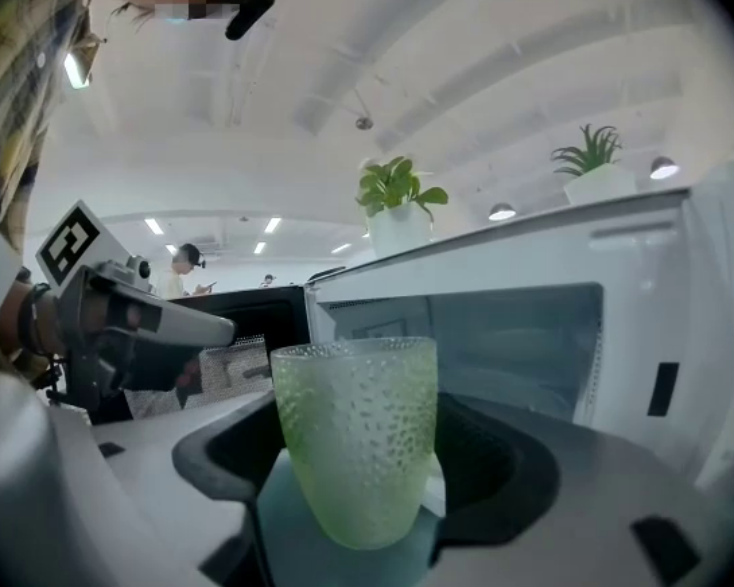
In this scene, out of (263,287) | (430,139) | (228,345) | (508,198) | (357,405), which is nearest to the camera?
(357,405)

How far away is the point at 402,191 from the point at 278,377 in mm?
221

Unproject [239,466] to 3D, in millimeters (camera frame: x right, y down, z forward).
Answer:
(-52, 71, 59)

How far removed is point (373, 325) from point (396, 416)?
0.967ft

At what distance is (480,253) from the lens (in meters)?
0.100

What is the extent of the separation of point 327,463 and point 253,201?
2.951 m

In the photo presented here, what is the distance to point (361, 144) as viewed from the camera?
3154 millimetres

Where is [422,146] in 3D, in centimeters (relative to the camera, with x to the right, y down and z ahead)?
(100.7, -265.7, 315.6)

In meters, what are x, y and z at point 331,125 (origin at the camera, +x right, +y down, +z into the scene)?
(-0.517, -2.576, 2.584)

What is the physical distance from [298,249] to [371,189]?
5430 millimetres

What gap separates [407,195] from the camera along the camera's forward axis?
0.220 metres

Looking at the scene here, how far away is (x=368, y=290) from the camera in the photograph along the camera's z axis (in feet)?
0.603

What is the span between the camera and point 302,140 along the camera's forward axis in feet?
8.461

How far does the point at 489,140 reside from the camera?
2.812 meters

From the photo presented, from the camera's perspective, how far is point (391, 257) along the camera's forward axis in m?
0.154

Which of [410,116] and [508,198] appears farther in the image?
[508,198]

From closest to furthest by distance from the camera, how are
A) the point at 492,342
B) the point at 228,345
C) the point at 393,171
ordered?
the point at 228,345, the point at 393,171, the point at 492,342

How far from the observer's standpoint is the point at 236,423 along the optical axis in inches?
2.49

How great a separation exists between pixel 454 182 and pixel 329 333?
484.9cm

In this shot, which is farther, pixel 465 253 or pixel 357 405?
pixel 465 253

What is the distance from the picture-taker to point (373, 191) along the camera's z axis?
0.231 metres

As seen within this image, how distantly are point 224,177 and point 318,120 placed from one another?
162.3 centimetres

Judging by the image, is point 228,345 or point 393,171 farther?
point 393,171
